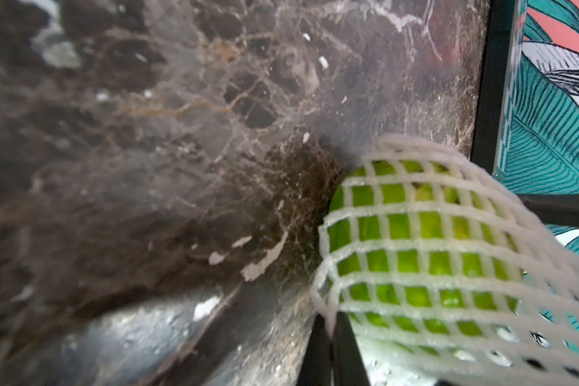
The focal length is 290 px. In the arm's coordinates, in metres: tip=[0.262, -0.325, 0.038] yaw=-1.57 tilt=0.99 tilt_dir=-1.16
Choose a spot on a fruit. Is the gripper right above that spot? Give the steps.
Fruit: pixel (424, 254)
Where the gripper would land: (282, 303)
Error right in the image ≈ 0.012 m
Error up in the image ≈ 0.026 m
Image right, in the arm's axes = (cos(yaw), sin(yaw)) = (cos(-1.57), sin(-1.57)) = (0.001, -1.000)
Image up, in the arm's axes = (-sin(yaw), cos(yaw)) = (1.000, 0.001)
Move = error right · image right + error up · image up = 0.012 · (0.001, -1.000) + 0.026 · (1.000, 0.001) = (0.026, -0.012) m
Target = tip + move = (0.262, -0.325) + (0.026, -0.012) = (0.288, -0.337) m
Distance to move = √(0.026² + (-0.012)²) = 0.029 m
Lined up (within 0.02 m)? 0.029 ≥ 0.02, so no
